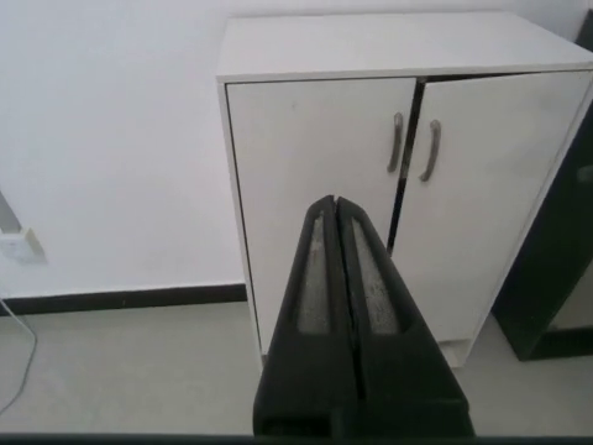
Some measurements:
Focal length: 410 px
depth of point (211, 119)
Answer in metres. 0.730 metres
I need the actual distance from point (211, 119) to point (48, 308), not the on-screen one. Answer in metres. 0.667 metres
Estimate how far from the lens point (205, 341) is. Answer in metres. 0.969 metres
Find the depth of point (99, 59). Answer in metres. 0.658 metres
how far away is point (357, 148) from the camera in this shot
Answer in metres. 0.518 metres
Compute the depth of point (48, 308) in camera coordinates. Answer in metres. 1.008 metres
